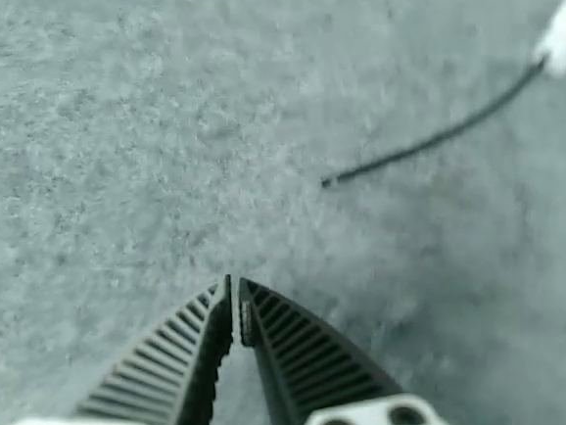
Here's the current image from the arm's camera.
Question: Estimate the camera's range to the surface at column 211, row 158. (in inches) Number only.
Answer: 7.8

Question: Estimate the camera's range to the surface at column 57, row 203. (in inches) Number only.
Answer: 7.4

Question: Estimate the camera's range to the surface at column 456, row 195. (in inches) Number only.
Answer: 7.6

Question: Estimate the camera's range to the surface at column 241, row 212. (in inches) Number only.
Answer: 7.4

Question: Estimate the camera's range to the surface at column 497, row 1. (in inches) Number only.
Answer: 9.8

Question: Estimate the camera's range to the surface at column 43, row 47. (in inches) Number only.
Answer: 8.8

